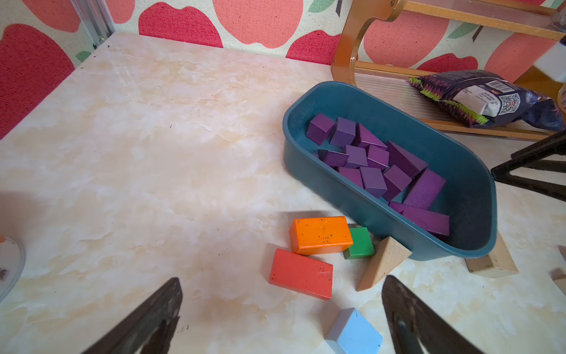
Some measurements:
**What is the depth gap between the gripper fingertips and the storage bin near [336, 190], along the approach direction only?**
124 millimeters.

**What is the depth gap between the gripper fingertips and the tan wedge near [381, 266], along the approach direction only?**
72 millimeters.

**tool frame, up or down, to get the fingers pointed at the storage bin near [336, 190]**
Move the gripper down.

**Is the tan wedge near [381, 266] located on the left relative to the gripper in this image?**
No.

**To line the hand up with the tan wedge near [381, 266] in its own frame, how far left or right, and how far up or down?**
Move the gripper 100 millimeters right and 76 millimeters down.

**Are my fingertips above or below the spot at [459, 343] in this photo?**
In the photo, the fingertips are above the spot at [459, 343].

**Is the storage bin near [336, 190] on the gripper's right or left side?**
The answer is right.

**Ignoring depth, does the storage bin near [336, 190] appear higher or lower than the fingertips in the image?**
The storage bin near [336, 190] is higher in the image.

